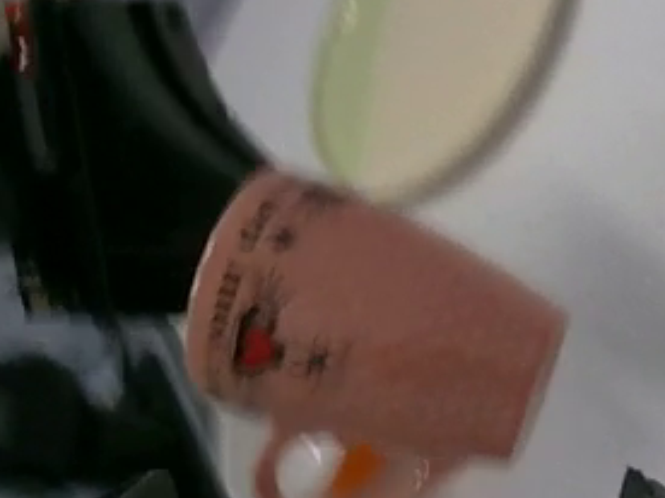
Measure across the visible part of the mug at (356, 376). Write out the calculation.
True size ≈ 9.0 cm
Edge pixels: (191, 300), (517, 451)
Apparent size = sqrt((517 - 191)^2 + (451 - 300)^2) = 359 px
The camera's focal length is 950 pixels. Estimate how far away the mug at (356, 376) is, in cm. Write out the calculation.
Depth = focal length * true size / apparent size = 950 * 9.0 / 359 = 23.8 cm
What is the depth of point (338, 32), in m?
0.62
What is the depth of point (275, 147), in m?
0.67
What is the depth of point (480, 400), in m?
0.23
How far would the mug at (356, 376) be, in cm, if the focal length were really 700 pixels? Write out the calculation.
Depth = focal length * true size / apparent size = 700 * 9.0 / 359 = 17.5 cm
